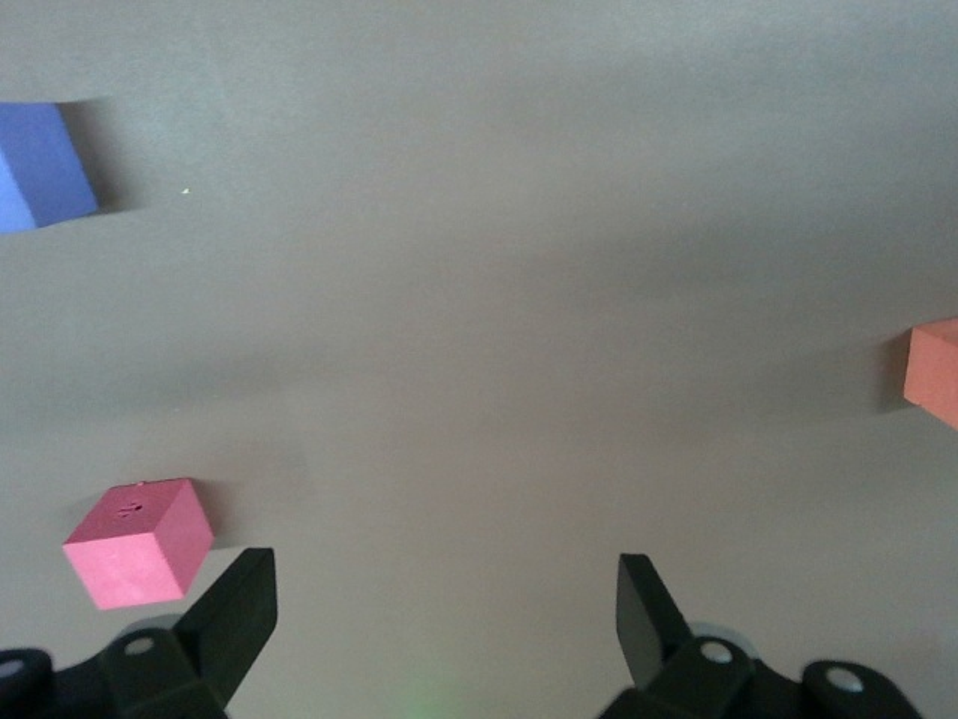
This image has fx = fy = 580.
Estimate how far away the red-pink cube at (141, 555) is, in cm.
40.8
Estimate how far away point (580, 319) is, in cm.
39.3
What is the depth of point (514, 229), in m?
0.36
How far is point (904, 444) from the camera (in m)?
0.46
